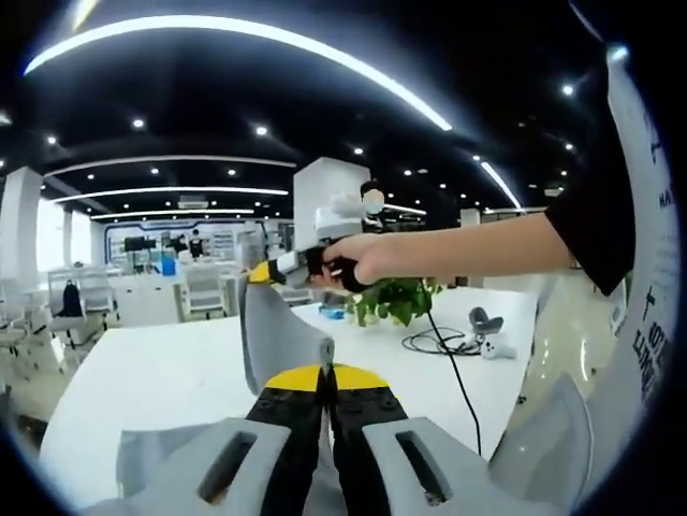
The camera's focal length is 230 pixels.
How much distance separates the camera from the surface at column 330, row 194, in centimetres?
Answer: 368.4 centimetres
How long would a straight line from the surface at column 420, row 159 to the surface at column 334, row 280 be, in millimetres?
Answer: 4532 millimetres
